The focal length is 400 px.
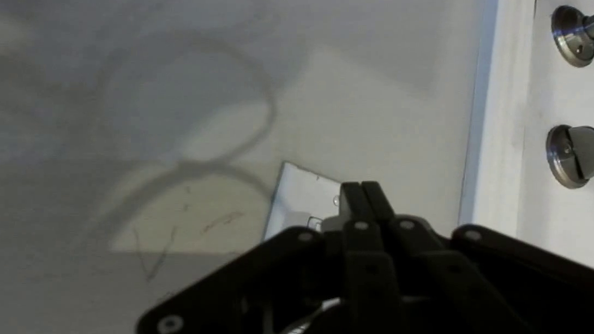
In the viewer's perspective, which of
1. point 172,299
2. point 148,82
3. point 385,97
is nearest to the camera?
point 172,299

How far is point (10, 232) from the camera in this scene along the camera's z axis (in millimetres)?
183

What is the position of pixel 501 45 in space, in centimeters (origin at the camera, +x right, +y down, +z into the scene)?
(18.1, -10.8, 36.0)

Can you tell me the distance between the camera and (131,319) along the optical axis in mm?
198

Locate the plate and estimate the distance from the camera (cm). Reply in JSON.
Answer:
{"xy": [306, 190], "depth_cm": 25.4}

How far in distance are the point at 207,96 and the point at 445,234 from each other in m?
0.203

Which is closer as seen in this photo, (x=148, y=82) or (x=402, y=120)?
(x=148, y=82)

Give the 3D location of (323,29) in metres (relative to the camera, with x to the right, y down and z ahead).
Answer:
(0.018, -0.096, 0.281)

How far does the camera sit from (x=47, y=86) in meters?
0.200

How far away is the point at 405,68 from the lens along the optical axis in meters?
0.313

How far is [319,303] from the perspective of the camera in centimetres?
12.5

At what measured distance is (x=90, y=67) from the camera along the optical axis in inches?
8.26

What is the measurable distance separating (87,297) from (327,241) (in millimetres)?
135

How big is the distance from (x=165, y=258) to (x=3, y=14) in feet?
0.477

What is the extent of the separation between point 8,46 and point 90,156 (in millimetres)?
65

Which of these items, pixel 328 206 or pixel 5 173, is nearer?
pixel 5 173

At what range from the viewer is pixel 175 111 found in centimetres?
22.6

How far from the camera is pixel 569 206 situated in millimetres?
402
